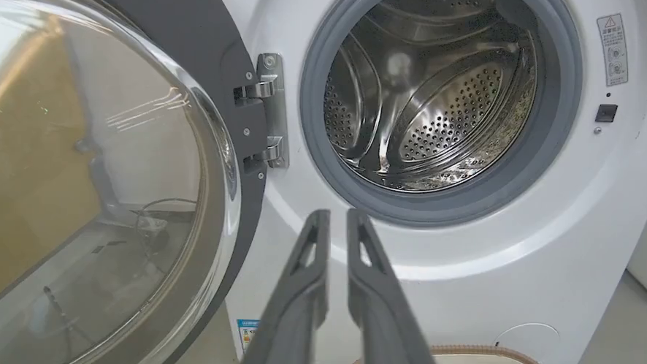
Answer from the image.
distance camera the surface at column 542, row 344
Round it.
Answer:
Somewhere near 56cm.
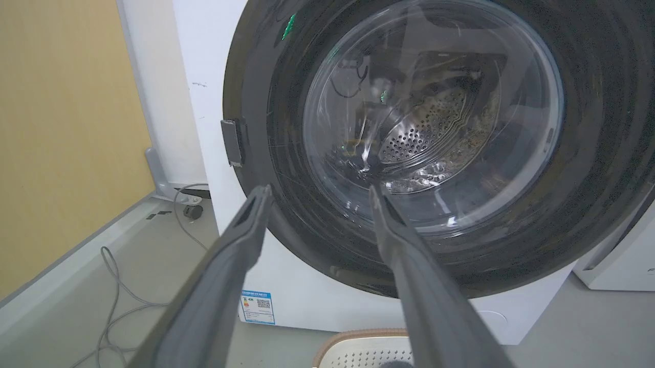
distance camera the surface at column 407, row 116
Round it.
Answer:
Somewhere near 36cm.
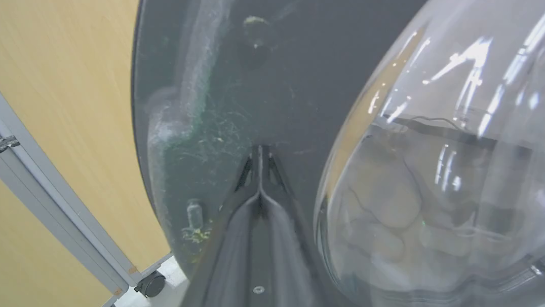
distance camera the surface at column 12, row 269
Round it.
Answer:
Somewhere near 44cm.
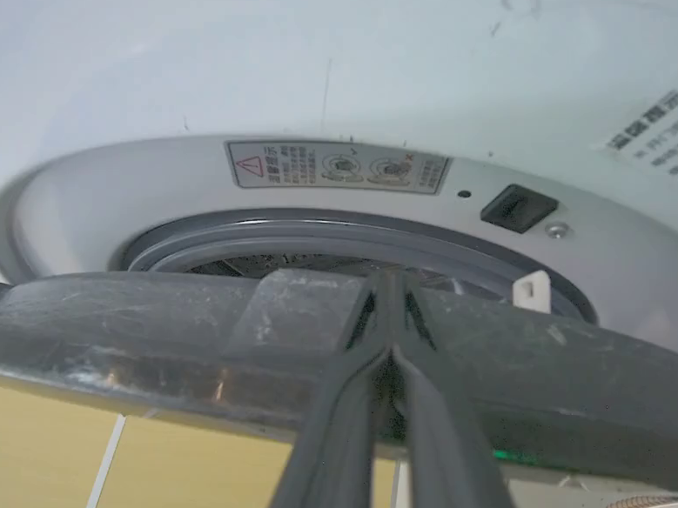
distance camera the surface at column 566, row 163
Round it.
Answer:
Somewhere near 11cm.
